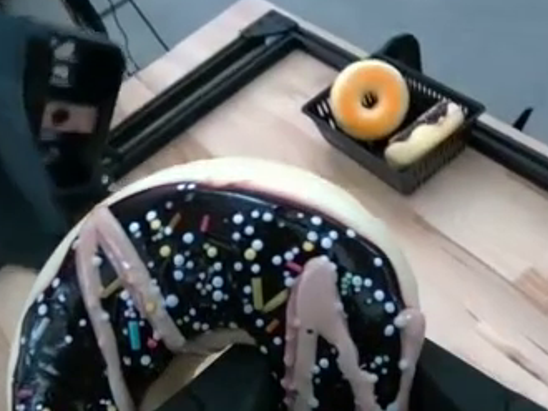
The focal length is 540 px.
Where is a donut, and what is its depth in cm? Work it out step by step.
Position in the image: (231, 253)
Edges: (46, 265), (408, 407)
Apparent size = sqrt((408 - 46)^2 + (407 - 265)^2) = 389 px
True size ≈ 6.6 cm
Depth = focal length * true size / apparent size = 540 * 6.6 / 389 = 9.2 cm
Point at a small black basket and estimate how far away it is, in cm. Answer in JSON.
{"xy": [430, 92], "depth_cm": 55.4}
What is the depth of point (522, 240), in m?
0.48
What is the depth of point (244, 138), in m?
0.67
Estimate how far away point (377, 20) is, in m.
2.22
